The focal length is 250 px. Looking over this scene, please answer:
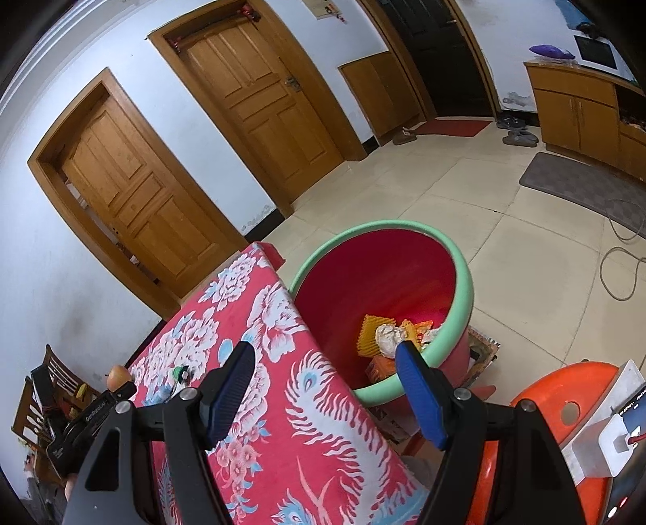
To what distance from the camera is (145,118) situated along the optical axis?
43.57 inches

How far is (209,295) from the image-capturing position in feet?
1.48

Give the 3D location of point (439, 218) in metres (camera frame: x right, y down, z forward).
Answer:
(0.554, -0.298, 1.068)

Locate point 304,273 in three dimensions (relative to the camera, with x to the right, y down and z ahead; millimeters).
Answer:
(-29, -11, 364)

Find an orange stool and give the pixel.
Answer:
[565, 388]

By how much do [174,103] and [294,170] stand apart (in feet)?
4.01

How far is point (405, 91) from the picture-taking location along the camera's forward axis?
189.5cm

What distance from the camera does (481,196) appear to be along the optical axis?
1001 mm

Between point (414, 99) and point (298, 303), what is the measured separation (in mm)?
2722

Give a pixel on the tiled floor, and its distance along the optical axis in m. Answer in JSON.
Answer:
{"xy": [505, 242], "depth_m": 0.777}

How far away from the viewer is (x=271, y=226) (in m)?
1.94

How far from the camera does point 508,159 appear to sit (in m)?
1.06

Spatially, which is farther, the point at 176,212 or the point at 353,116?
the point at 353,116

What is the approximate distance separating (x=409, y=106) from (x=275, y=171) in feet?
5.12

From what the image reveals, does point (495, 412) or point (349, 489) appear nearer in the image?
point (495, 412)

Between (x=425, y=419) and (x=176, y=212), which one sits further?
(x=176, y=212)

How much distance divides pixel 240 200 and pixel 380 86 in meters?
1.71

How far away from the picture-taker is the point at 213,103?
1.31 m

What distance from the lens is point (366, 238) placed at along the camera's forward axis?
353mm
